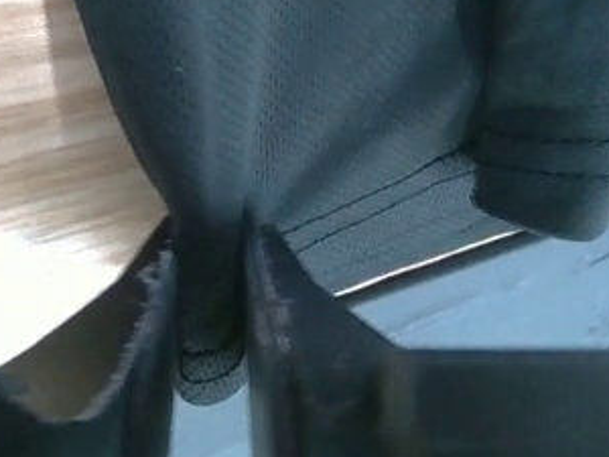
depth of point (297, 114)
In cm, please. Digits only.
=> 15.0
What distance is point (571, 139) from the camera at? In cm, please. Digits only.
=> 16.9
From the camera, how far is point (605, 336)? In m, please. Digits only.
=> 0.278
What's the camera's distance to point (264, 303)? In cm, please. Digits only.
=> 10.5
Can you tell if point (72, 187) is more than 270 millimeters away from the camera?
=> No.
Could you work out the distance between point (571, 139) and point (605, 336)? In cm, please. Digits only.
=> 12.9
